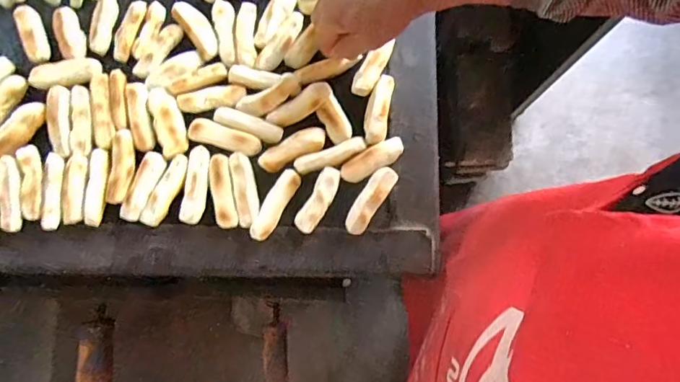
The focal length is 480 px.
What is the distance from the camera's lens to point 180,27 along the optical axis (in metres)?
0.486

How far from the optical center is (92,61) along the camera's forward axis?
47.9cm

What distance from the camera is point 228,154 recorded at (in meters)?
0.473

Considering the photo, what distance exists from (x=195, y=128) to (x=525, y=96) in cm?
80.9

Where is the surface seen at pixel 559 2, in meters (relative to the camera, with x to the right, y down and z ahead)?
(0.157, -0.135, 0.341)

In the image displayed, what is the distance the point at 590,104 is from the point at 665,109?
0.198 metres

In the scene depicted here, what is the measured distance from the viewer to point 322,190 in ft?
1.472

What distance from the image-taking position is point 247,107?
464 mm

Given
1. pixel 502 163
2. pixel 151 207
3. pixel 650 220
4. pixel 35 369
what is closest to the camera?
pixel 650 220

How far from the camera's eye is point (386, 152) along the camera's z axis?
1.491 feet

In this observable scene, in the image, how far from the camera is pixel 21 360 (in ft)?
4.198

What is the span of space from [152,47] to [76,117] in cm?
10.1

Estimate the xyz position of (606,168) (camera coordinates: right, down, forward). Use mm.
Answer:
(707, -60, 1264)

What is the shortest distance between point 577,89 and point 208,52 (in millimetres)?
1145

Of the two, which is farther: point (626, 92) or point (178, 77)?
point (626, 92)

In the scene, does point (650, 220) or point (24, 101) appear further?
point (24, 101)

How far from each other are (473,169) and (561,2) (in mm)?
787

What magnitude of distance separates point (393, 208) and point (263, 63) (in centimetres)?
19.2

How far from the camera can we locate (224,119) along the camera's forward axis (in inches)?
18.28

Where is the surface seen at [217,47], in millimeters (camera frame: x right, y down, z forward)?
(-124, -145, 481)

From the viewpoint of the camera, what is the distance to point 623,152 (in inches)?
49.93

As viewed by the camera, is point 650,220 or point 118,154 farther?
point 118,154

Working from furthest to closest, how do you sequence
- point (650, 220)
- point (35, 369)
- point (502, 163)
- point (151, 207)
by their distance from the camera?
point (35, 369) → point (502, 163) → point (151, 207) → point (650, 220)
